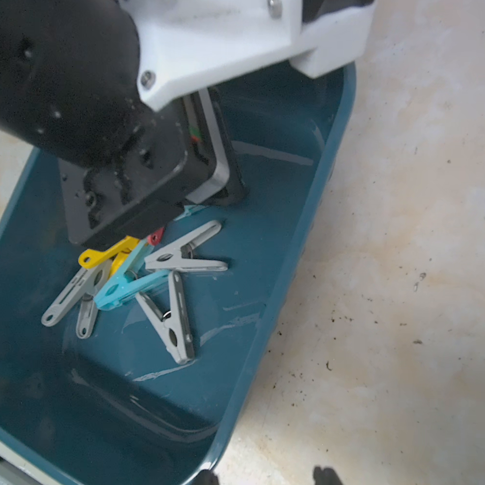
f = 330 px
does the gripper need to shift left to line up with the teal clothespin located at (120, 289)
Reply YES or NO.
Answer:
YES.
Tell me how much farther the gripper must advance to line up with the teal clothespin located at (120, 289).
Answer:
Approximately 5.2 inches.
